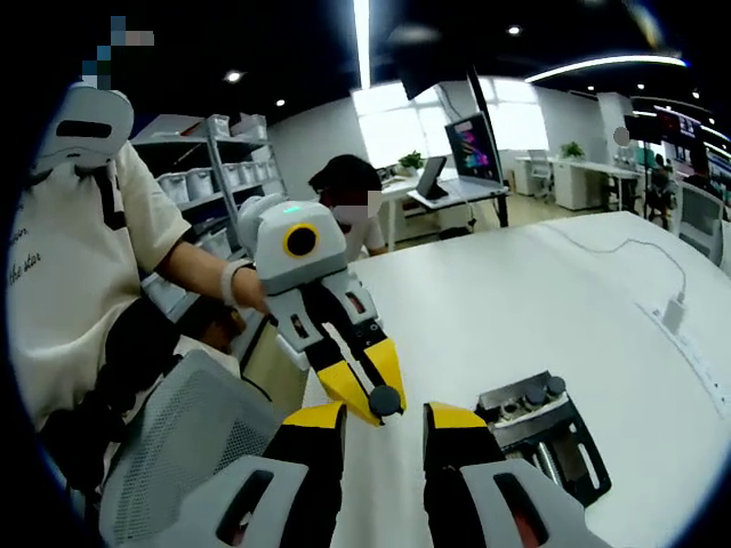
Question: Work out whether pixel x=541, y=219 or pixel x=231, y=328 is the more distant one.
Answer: pixel x=541, y=219

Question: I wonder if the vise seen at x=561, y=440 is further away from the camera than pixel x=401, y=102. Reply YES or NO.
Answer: NO

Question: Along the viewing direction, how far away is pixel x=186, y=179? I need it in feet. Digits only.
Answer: 4.0

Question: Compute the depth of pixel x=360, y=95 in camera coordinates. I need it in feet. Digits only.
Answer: 10.5

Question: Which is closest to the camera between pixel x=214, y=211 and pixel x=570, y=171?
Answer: pixel x=214, y=211

